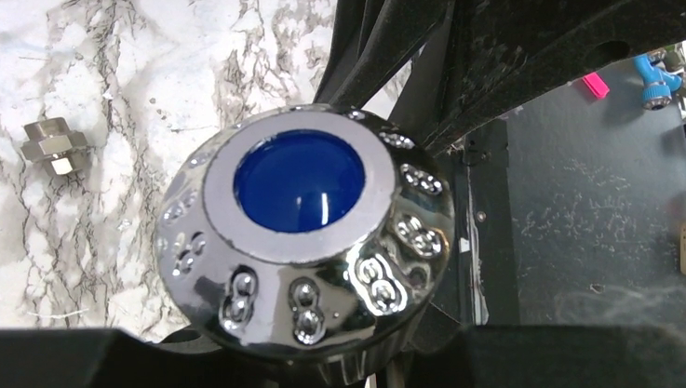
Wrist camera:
what depth is the spot at 449,173 at
In centimeters, please. Answer in a sentence. -> It's 47.5 centimetres away.
how far away is the spot at 162,292 from the camera in this shot
In centimeters, please. Answer in a sentence. -> The spot at 162,292 sits about 34.5 centimetres away.
Please estimate how far the spot at 589,296 lies from the spot at 460,230. In centimeters, please. Answer in a sentence. -> They're about 20.6 centimetres apart.
Going by depth from the camera, is the spot at 589,296 the nearer one relative to the spot at 355,53? Yes or no? -> No.
Report the depth value at the spot at 490,219. In centimeters, please. Tell me briefly. -> Depth: 47.8 centimetres.
If I'm looking through this camera, how far away is the spot at 460,230 in centimeters? Tell me briefly. -> 46.1 centimetres.
